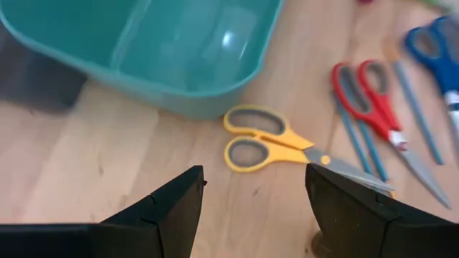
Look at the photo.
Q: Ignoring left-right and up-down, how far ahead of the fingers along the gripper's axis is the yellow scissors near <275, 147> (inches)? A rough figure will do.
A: 5 in
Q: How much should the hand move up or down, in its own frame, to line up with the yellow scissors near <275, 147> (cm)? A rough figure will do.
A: down by 4 cm
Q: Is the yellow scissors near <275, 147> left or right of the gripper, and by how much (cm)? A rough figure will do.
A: right by 4 cm
